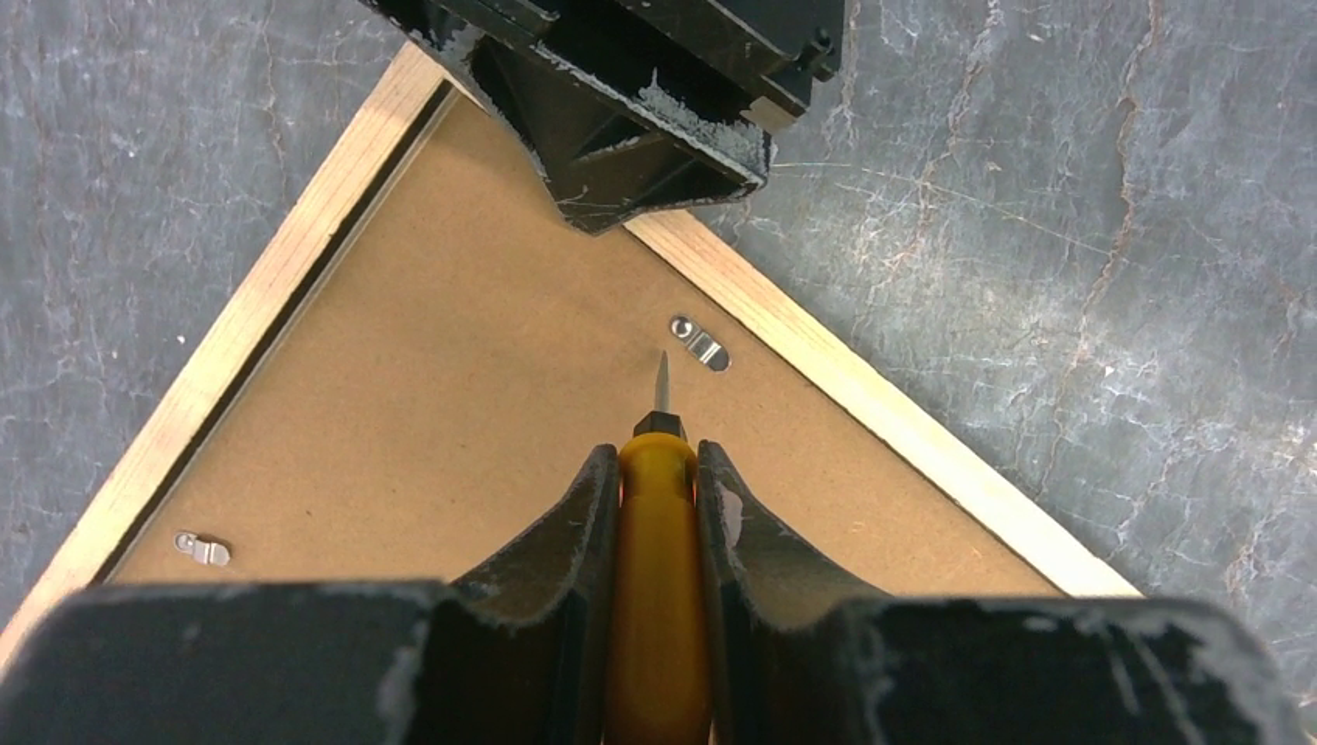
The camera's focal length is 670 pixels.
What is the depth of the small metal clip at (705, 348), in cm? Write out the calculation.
Actual span ≈ 2.3 cm
Endpoints: (672, 320), (728, 367)
Span in pixels = √((728 − 672)² + (367 − 320)²) = 73 px
Distance = focal length × actual span / span in pixels = 670 × 2.3 / 73 = 21.1 cm
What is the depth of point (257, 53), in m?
0.219
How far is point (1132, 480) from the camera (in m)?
0.220
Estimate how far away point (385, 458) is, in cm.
22.4
